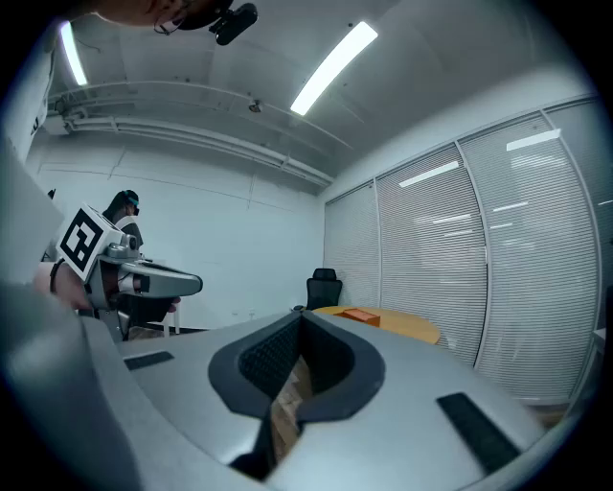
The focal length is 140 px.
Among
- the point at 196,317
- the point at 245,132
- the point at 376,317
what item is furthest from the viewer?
the point at 245,132

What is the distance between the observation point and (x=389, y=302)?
1.44 meters

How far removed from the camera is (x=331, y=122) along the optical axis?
88.47 inches

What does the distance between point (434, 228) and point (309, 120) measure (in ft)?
8.78

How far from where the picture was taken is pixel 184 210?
181.1cm

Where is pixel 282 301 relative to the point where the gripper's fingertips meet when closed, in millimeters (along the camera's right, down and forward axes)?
(-408, 967, 2283)

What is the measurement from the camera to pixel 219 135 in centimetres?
162.3

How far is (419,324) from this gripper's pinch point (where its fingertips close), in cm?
125.0

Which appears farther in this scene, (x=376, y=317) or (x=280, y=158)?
(x=280, y=158)

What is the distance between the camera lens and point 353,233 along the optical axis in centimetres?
208.9

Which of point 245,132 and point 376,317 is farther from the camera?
point 245,132

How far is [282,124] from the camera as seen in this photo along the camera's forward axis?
219.8 cm

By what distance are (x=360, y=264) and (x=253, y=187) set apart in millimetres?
2175

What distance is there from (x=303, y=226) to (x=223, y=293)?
1808mm

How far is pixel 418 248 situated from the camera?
1274 mm

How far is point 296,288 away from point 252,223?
136.3 centimetres

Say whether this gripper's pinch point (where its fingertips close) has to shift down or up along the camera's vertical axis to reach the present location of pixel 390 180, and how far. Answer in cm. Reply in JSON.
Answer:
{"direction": "up", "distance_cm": 85.2}

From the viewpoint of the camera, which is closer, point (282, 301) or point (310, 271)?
point (282, 301)

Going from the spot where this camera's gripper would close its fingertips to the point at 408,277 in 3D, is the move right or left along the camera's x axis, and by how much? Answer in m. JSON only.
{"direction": "right", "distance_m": 1.085}

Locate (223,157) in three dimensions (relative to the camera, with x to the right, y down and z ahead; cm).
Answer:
(-147.7, -152.6, 217.5)

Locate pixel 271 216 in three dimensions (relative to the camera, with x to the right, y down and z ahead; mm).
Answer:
(-610, -471, 2501)

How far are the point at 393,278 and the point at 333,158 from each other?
2.50 m

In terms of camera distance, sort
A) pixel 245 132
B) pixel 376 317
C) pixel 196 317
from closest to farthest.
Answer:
1. pixel 376 317
2. pixel 196 317
3. pixel 245 132

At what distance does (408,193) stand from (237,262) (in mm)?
2518

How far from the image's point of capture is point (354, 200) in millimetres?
2150

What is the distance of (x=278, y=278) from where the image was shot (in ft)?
7.90

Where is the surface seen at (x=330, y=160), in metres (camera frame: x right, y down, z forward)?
(0.522, -1.720, 2.771)
